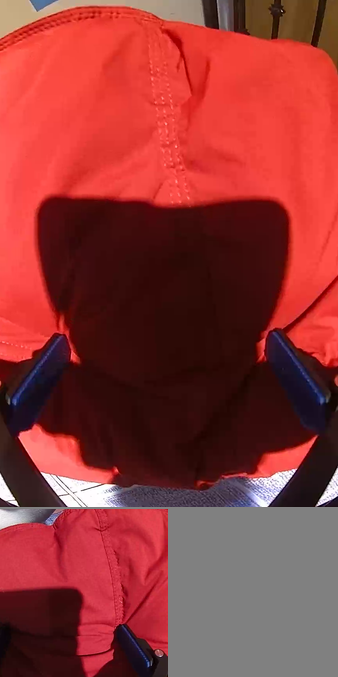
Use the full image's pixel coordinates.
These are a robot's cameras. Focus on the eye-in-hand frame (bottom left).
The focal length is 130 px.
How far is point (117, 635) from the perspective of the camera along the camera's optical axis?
0.11 metres

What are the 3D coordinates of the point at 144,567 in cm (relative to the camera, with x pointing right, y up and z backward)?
(5.6, 2.3, -10.9)

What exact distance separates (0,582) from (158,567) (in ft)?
0.46

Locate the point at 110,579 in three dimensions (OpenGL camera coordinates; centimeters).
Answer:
(2.3, 1.2, -11.0)

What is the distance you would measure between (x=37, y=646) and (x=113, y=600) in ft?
0.25

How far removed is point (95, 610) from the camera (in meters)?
0.10

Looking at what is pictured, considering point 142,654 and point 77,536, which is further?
point 77,536

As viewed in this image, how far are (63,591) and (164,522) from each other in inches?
5.64

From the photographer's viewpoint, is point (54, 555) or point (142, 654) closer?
point (142, 654)

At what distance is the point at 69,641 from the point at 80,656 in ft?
0.06

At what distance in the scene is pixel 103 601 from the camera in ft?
0.35

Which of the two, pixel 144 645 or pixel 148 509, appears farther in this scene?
pixel 148 509

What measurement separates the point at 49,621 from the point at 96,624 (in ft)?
0.12

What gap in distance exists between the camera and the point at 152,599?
108 mm

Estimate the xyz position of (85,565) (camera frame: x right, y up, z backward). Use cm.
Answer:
(0.2, 2.2, -10.6)

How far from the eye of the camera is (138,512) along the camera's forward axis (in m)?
0.12

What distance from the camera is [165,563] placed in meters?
0.11

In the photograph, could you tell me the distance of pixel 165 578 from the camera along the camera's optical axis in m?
0.10

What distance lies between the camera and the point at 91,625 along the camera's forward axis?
0.349ft

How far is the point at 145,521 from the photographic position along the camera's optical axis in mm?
113

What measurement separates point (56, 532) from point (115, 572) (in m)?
0.07
